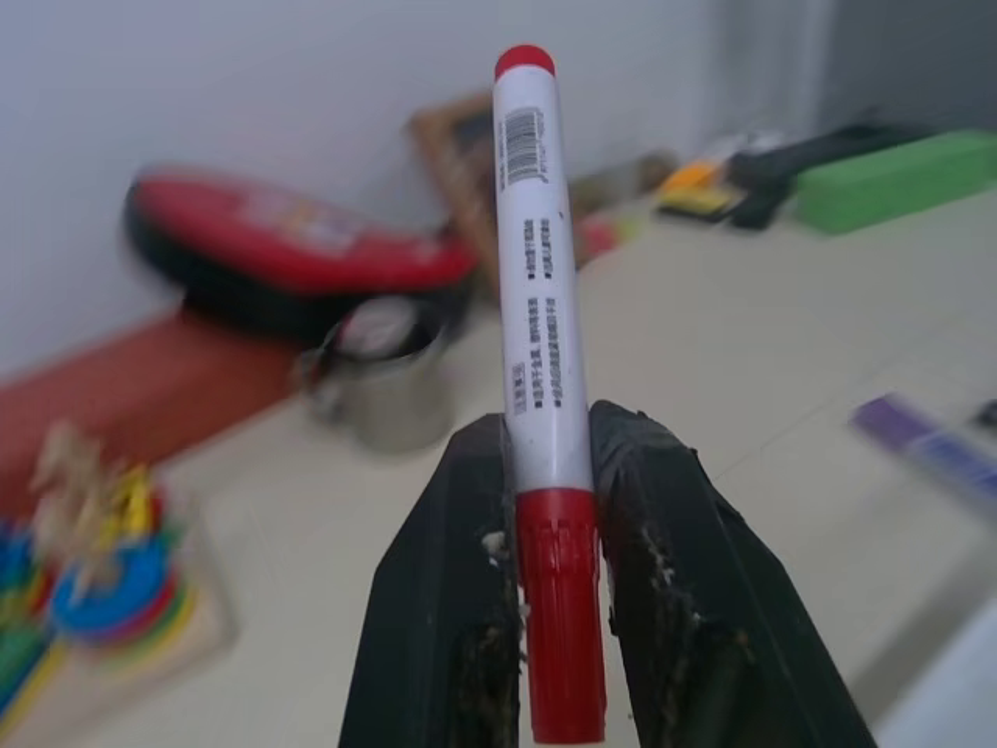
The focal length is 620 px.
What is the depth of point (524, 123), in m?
0.121
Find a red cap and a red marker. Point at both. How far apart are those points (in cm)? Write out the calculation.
Red cap: pixel (555, 518), depth ≈ 8.8 cm
Red marker: pixel (541, 335), depth ≈ 10.1 cm
Gap across the image ≈ 2.7 cm
Depth gap = 10.1 - 8.8 = 1.3 cm
Total distance = √(gap across the image² + depth gap²) = √(2.7² + 1.3²) = 3.0 cm
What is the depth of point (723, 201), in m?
0.636
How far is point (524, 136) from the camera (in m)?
0.120
